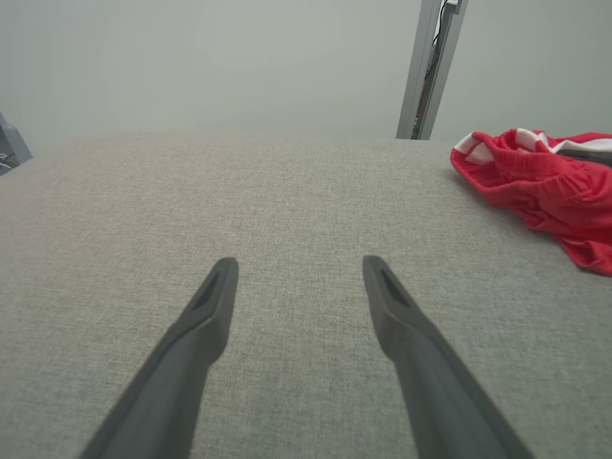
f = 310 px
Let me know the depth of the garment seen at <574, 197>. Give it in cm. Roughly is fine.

18 cm

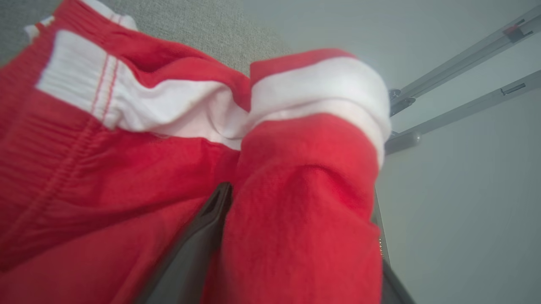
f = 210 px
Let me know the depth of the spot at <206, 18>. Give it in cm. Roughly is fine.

18 cm

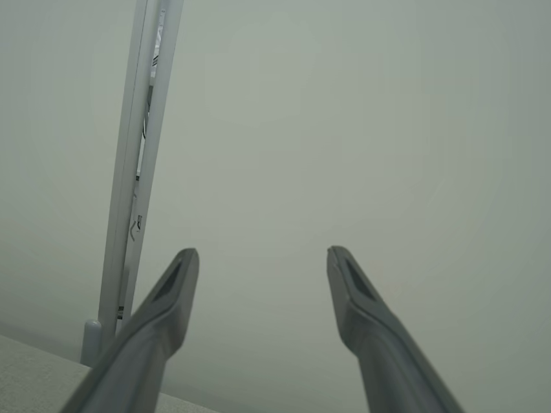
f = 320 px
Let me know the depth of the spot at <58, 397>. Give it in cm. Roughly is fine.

34 cm

